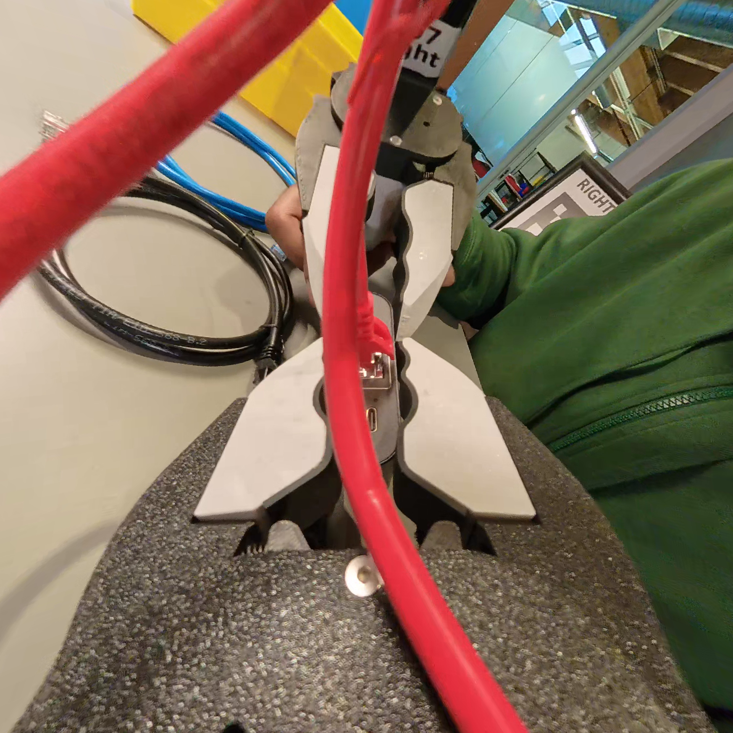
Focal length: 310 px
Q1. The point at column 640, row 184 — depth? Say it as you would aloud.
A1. sixty-nine inches

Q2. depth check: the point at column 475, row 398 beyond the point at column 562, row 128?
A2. no

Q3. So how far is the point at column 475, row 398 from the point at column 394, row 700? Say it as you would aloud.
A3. three inches

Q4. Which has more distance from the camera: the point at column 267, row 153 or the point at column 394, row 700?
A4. the point at column 267, row 153

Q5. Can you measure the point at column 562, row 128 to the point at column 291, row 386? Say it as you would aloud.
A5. two hundred six inches

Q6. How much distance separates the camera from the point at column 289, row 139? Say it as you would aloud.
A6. fourteen inches

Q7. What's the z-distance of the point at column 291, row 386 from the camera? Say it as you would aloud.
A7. four inches

